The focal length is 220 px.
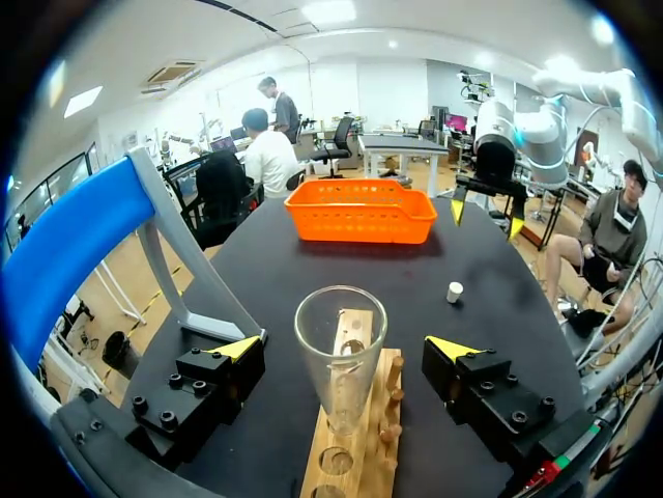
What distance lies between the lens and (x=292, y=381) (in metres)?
0.228

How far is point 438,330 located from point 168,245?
2.945 m

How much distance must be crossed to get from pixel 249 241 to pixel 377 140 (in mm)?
1744

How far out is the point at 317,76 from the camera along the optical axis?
11.800 feet

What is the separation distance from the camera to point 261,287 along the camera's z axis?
14.12 inches

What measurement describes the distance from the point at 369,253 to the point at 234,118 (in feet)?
19.974

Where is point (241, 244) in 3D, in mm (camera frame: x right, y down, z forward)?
(-232, -35, 473)

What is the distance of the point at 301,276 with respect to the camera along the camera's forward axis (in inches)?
14.79

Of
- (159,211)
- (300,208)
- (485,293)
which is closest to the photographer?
(159,211)

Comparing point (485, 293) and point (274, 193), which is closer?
point (485, 293)

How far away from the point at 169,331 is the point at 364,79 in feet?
17.299

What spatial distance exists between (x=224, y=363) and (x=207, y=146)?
9.830ft

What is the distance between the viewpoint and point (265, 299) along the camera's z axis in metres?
0.337

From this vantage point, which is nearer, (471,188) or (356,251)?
(471,188)

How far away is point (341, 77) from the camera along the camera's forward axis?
3579 mm

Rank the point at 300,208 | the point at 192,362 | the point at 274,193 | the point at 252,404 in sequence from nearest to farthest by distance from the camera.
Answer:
the point at 192,362 → the point at 252,404 → the point at 300,208 → the point at 274,193

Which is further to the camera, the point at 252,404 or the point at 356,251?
the point at 356,251

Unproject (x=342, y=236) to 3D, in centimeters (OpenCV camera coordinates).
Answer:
(0.1, -4.7, 44.0)

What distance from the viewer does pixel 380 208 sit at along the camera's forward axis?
1.238ft

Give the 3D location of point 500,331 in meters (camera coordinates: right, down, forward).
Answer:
(0.233, 0.105, 0.248)

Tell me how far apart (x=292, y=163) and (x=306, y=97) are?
393.0 centimetres

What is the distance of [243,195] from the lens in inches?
44.93

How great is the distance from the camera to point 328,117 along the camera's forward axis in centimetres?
420.4
